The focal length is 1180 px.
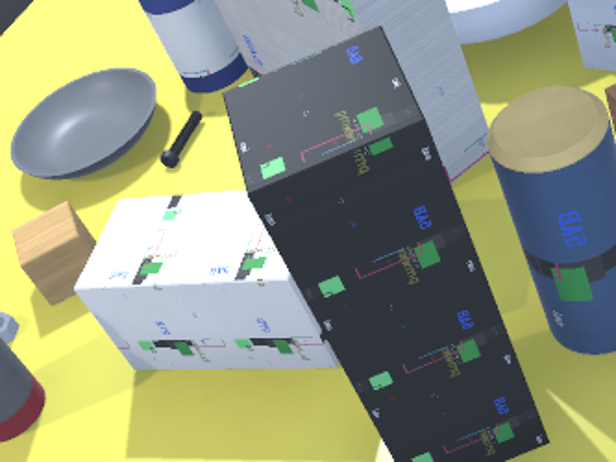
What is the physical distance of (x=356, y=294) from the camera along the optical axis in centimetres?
45.9

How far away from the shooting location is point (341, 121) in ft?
1.41

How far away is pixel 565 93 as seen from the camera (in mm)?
504

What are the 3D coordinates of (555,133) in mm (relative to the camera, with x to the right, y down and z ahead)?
(104, -41, 488)

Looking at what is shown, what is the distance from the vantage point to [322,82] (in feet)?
1.47

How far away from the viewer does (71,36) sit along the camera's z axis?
983 millimetres

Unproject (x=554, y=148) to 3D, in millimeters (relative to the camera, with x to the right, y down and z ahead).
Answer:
(102, -34, 482)

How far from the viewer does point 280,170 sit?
42.1cm

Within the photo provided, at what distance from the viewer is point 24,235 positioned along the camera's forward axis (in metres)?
0.74

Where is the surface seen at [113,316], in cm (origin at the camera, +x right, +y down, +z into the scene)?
(-10.4, 4.6, 64.2)

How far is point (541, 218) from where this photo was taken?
0.50 metres

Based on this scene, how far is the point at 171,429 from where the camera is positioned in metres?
0.64
